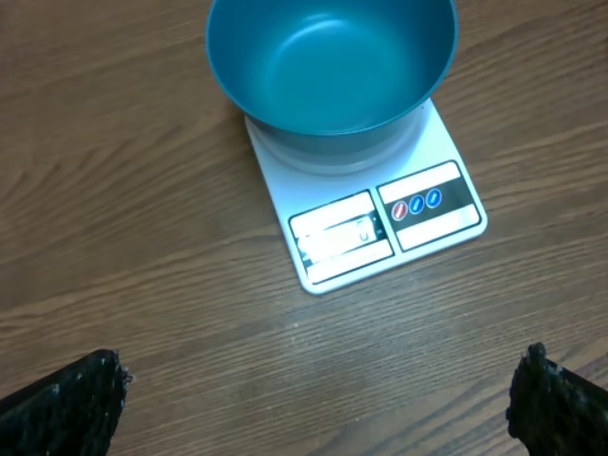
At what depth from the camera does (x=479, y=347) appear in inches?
11.64

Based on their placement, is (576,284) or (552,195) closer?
(576,284)

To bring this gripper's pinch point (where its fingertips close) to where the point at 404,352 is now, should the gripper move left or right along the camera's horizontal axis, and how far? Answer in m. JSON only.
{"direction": "right", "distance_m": 0.071}

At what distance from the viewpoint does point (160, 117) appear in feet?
1.25

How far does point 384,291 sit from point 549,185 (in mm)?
164

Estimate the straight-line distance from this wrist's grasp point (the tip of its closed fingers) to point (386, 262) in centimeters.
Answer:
22.0

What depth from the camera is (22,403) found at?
0.07 meters

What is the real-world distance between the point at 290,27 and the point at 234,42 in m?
0.06

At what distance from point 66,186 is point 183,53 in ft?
0.54

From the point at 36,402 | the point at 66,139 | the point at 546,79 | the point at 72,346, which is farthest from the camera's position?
the point at 66,139

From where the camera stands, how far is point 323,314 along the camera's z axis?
1.030 ft

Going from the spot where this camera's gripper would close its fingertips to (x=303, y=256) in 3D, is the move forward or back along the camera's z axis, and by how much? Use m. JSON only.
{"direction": "forward", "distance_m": 0.216}

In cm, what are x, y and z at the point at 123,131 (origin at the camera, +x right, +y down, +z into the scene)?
(-16.3, -8.8, 38.1)

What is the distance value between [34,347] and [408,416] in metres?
0.29

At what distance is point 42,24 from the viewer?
431 mm

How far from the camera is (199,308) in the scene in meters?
0.32

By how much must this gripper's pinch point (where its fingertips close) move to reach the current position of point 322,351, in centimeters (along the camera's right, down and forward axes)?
(1.0, 5.8, 21.1)

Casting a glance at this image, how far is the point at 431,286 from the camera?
312 millimetres

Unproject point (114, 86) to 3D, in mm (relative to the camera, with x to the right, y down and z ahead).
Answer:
(-179, -134, 398)

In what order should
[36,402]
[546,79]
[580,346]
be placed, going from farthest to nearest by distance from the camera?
[546,79]
[580,346]
[36,402]

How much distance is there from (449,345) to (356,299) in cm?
7.6

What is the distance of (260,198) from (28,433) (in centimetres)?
28.6

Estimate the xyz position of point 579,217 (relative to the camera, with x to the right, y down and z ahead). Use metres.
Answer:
(0.222, -0.009, 0.318)

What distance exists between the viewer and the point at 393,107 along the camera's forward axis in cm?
31.0

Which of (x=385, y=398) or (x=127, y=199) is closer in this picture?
(x=385, y=398)

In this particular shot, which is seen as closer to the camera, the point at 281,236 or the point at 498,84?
the point at 281,236

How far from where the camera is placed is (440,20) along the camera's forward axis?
0.28 meters
